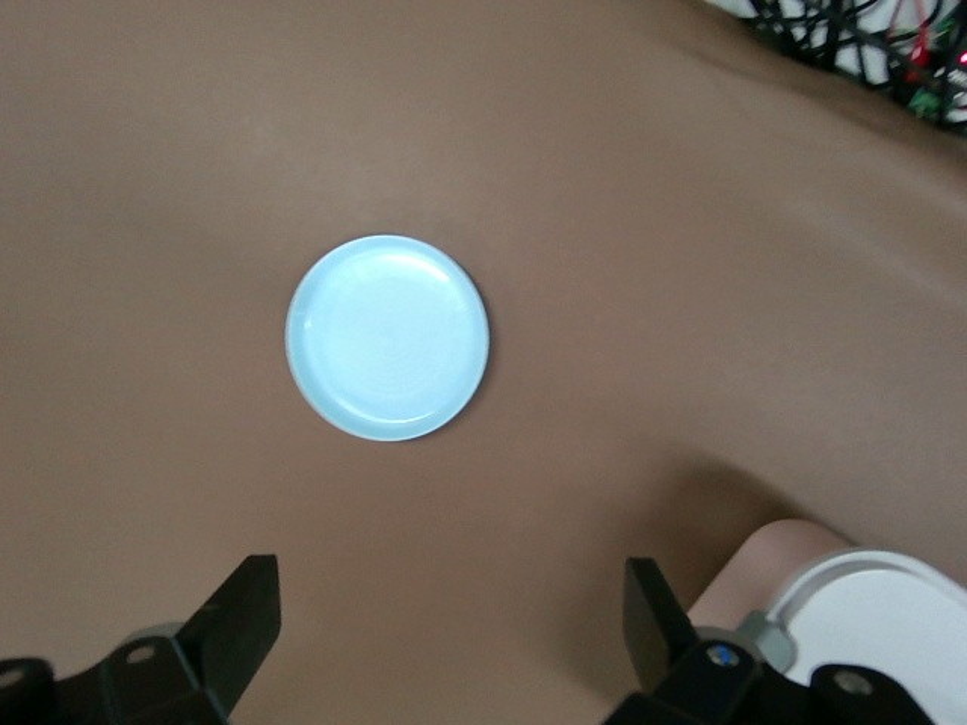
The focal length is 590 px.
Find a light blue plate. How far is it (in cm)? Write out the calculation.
Location: (387, 339)
Endpoints: (387, 236), (387, 440)
Size in pixels = 440 − 236 = 204 px
True size ≈ 18.5 cm
Distance from the camera = focal length × true size / size in pixels = 590 × 18.5 / 204 = 53.5 cm
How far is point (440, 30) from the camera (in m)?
0.513
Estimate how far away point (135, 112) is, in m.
0.550
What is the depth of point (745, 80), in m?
0.490
